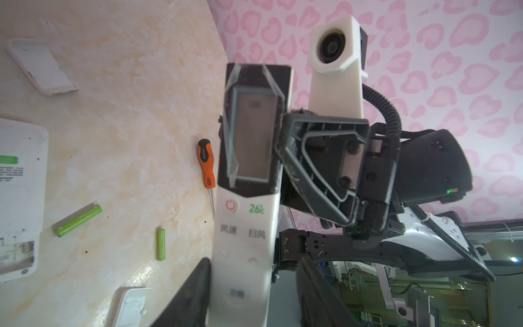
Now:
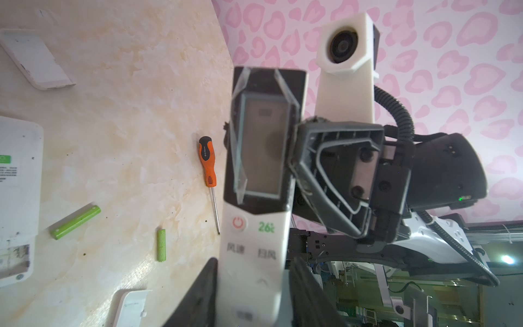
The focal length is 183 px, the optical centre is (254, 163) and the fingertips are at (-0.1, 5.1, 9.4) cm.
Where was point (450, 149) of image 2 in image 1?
[436, 144]
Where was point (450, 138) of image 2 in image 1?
[437, 134]
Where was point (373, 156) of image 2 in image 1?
[359, 148]
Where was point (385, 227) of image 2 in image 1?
[373, 216]
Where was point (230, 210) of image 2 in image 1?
[223, 193]
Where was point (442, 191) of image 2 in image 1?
[430, 185]
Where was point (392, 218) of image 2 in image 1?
[379, 207]
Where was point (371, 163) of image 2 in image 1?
[358, 155]
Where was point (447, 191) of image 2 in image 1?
[435, 184]
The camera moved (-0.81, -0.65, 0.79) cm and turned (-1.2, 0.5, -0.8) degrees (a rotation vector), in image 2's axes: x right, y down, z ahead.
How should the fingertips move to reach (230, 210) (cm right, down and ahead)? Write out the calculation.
In image 1: (223, 193)
Lens distortion: small
Without the rotation = (223, 193) rotated by (1.2, -0.5, 0.8) degrees = (221, 189)
Shift in y = 189 − 210 = -21 px
Pixels from centre = 189 − 163 = 26 px
Depth = (focal length × move down − pixels from centre × move ahead) ÷ shift = (183 × (-0.65) − 26 × 0.79) ÷ (-21) = (-118.95 − 20.54) ÷ (-21) = -139.49 ÷ (-21) = 6.6 cm
Right of the camera = (x − centre x) × depth ÷ focal length = (230 − 254) × 6.6 ÷ 183 = -0.9 cm
Down from the camera = (y − centre y) × depth ÷ focal length = (210 − 163) × 6.6 ÷ 183 = 1.7 cm
From the fingertips = (right, down, depth) − fingertips = (-0.9, 1.7, 6.6) − (-0.1, 5.1, 9.4) = (-0.8, -3.4, -2.8) cm
Is that point where the fingertips would close? no
